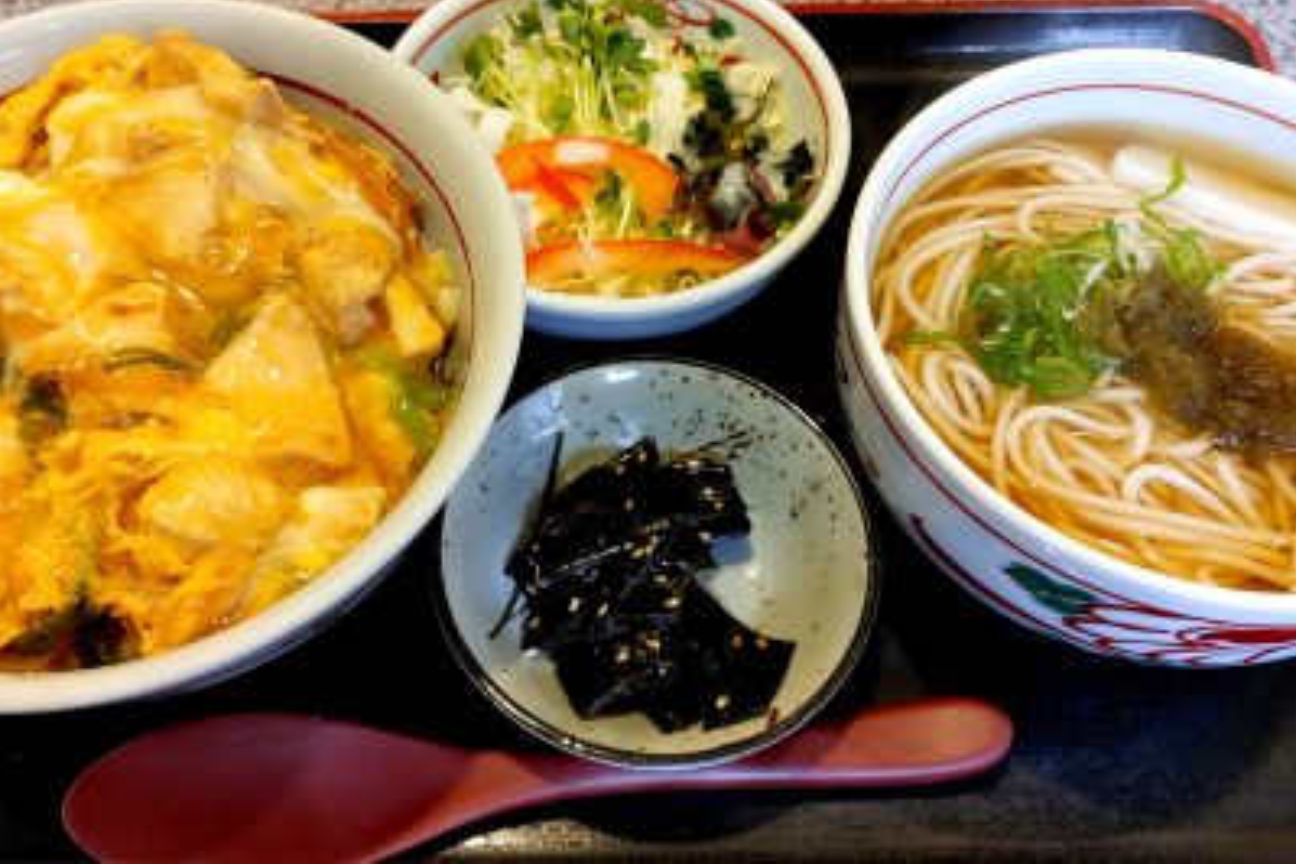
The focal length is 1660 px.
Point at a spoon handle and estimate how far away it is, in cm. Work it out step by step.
Location: (781, 764)
Edge pixels: (397, 836), (1008, 732)
Size in pixels = sqrt((1008 - 397)**2 + (836 - 732)**2) = 620 px
Actual size ~ 12.2 cm
Depth = focal length * actual size / size in pixels = 1660 * 12.2 / 620 = 32.7 cm
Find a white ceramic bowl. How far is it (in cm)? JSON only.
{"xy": [696, 14], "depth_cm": 43.6}
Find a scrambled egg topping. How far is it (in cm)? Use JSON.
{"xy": [102, 358], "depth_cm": 30.6}
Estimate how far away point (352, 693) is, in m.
0.339
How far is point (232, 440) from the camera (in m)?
0.301
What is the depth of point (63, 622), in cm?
29.5
